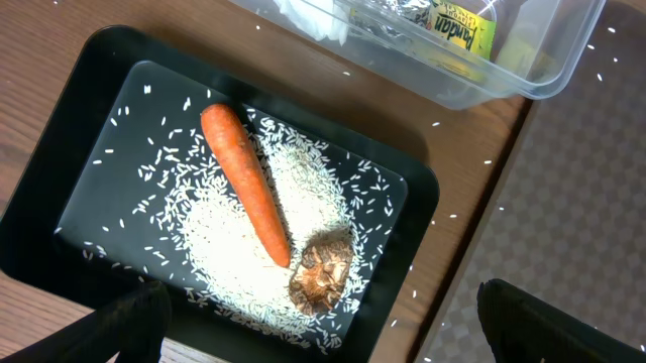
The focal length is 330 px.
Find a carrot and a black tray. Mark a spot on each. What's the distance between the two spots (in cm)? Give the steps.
Carrot: at (223, 129), depth ~ 23.8 cm
Black tray: at (115, 65), depth ~ 24.6 cm
Gap across the image ~ 9.9 cm
Depth gap = 24.6 - 23.8 = 0.8 cm
Distance = sqrt(gap across the image**2 + depth gap**2) = sqrt(9.9**2 + 0.8**2) = 9.9 cm
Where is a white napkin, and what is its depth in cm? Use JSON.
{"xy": [313, 19], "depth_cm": 24.2}
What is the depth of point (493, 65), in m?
0.187
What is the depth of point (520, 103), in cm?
29.3
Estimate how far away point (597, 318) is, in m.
0.296
